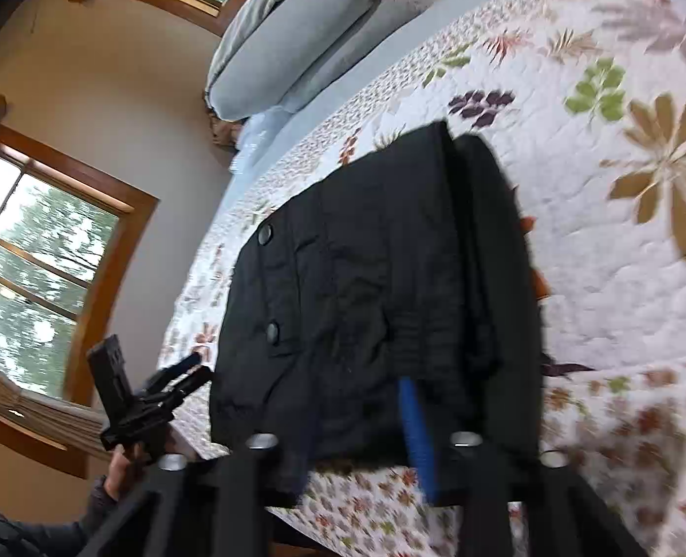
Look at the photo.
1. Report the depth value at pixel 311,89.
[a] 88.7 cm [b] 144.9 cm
a
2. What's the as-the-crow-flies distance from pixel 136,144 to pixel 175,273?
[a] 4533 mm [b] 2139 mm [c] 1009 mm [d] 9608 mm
c
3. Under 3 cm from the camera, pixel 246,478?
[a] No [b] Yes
a
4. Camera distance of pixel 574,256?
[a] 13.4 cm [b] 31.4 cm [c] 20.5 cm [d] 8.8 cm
a
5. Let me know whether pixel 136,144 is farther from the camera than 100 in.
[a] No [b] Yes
a
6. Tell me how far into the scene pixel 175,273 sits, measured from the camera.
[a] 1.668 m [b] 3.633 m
a
